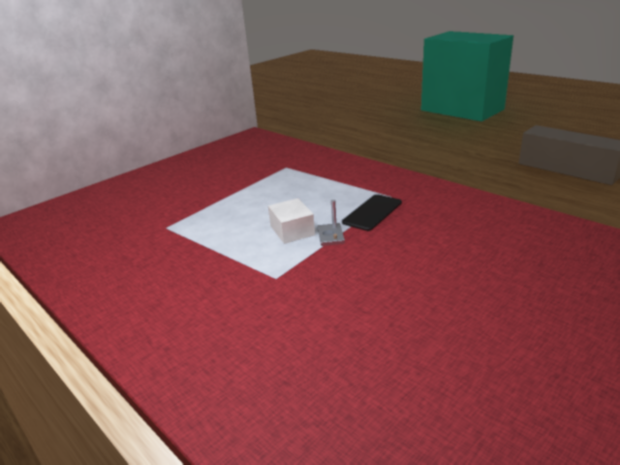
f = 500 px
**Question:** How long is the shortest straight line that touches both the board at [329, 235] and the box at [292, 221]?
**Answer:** Roughly 0.7 cm.

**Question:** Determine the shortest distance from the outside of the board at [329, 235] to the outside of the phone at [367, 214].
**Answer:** Roughly 0.8 cm.

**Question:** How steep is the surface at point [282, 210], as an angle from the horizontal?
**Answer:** Roughly 0°.

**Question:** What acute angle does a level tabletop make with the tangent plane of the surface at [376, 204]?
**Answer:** Roughly 0°.

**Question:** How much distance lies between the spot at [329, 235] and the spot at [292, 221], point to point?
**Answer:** Roughly 7.9 cm.

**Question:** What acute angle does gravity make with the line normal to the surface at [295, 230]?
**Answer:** Roughly 90°.

